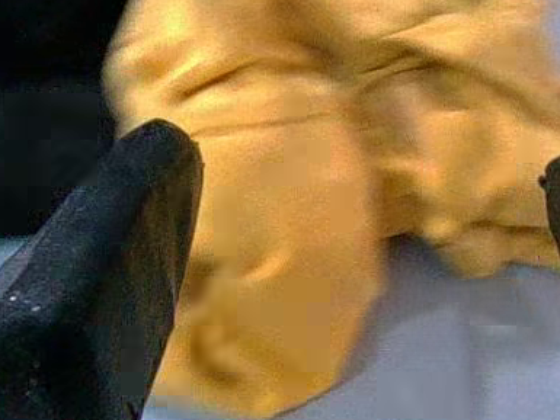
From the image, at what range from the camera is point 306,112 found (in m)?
0.186

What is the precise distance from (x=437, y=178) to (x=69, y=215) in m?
0.160

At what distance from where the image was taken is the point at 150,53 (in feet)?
0.666

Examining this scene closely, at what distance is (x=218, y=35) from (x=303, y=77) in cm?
3.1

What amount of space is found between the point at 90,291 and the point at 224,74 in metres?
0.134

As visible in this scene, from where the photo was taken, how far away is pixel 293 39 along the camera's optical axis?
212mm

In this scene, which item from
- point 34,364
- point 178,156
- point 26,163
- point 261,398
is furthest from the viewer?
point 26,163

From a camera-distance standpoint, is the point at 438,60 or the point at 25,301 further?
the point at 438,60

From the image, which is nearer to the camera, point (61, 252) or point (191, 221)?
point (61, 252)

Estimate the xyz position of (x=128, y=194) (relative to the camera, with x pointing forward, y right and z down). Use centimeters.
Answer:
(7.5, -1.9, -0.2)

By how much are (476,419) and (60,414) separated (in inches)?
7.14

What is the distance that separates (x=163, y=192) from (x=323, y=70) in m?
0.148

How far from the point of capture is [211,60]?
18.5 centimetres

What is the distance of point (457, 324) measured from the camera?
0.786ft

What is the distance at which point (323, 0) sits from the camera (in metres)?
0.213

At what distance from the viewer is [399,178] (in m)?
0.213

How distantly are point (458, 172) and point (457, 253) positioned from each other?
4.6 cm

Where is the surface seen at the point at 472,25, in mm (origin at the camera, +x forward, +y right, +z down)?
(211, 72, -69)

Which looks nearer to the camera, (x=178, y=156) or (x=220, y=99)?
(x=178, y=156)

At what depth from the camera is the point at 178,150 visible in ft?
0.303

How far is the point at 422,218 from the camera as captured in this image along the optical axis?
223mm

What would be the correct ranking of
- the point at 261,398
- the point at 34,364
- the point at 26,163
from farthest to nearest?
the point at 26,163, the point at 261,398, the point at 34,364

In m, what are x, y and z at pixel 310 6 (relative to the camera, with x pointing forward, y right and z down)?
(0.211, 0.011, -0.075)
